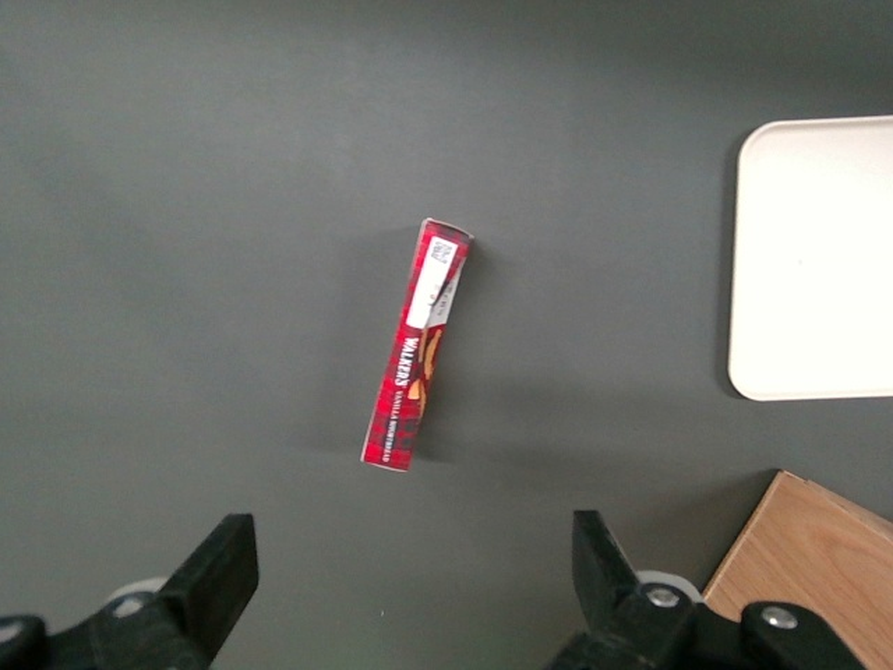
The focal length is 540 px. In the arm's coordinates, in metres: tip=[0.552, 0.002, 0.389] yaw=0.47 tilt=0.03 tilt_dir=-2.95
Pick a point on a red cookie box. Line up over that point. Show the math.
Red cookie box: pixel (416, 349)
Spot straight below the gripper: (445, 333)
Error right in the picture ≈ -0.021 m
Error up in the picture ≈ 0.001 m
Picture right, in the arm's axes = (cos(yaw), sin(yaw)) = (cos(0.47), sin(0.47)) = (0.892, 0.453)
Picture up, in the arm's axes = (-sin(yaw), cos(yaw)) = (-0.453, 0.892)
Move = error right × picture right + error up × picture up = -0.021 × (0.892, 0.453) + 0.001 × (-0.453, 0.892) = (-0.019, -0.009) m
Goal = tip + move = (0.552, 0.002) + (-0.019, -0.009) = (0.533, -0.007) m
Distance to move = √((-0.019)² + (-0.009)²) = 0.021 m
Lined up before the move (within 0.02 m)? 0.021 ≥ 0.02, so no
